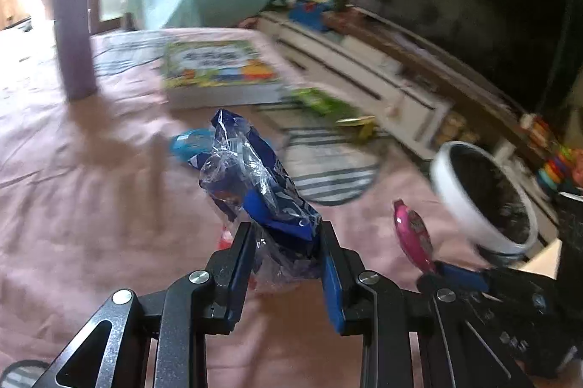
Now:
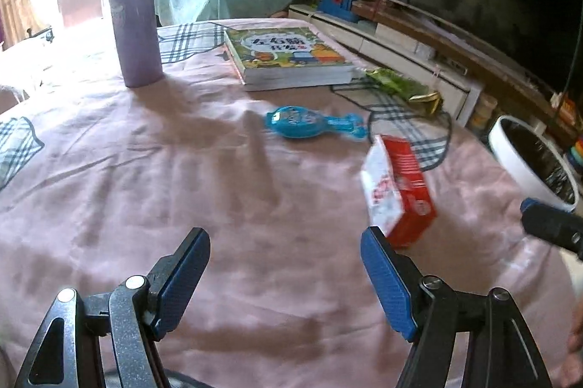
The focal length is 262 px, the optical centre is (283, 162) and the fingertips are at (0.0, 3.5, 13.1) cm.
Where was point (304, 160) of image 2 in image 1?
[198, 189]
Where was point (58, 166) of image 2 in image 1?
out of view
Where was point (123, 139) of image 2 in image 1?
[48, 156]
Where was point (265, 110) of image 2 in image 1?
[175, 132]
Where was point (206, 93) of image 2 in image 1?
[129, 111]
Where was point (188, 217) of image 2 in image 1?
[84, 238]
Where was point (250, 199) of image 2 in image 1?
[138, 226]
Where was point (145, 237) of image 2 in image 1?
[51, 252]
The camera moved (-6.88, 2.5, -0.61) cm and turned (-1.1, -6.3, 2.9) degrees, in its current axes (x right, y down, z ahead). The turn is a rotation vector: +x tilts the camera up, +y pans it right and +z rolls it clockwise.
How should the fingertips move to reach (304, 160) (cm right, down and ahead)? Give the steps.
Same point in image 1: (198, 189)
Lens distortion: small
Without the rotation = (198, 189) rotated by (1.1, 6.3, -2.9) degrees = (230, 187)
Shift in x = 230 - 304 = -74 px
Pixels from centre = 230 - 283 = -53 px
Depth = (focal length * move right - pixels from centre * move ahead) / shift = (262 * (-6.88) - (-53) * (-0.61)) / (-74) = (-1802.56 - 32.33) / (-74) = -1834.89 / (-74) = 24.8 cm
Right of the camera = (x - centre x) * depth / focal length = (304 - 283) * 24.8 / 262 = 2.0 cm
Down from the camera = (y - centre y) * depth / focal length = (160 - 162) * 24.8 / 262 = -0.2 cm
From the fingertips = (right, down, depth) - fingertips = (2.0, -0.2, 24.8) - (0.0, 3.5, 13.1) = (2.0, -3.7, 11.7) cm
Between the fingers? no
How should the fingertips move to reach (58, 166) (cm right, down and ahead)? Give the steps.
Same point in image 1: out of view, so can't triangulate
Depth by eye: about 19.7 cm
Right of the camera: about -23.3 cm
Down from the camera: about 0.4 cm
From the fingertips = (right, down, depth) - fingertips = (-23.3, 0.4, 19.7) - (0.0, 3.5, 13.1) = (-23.3, -3.1, 6.6) cm
Between the fingers? no
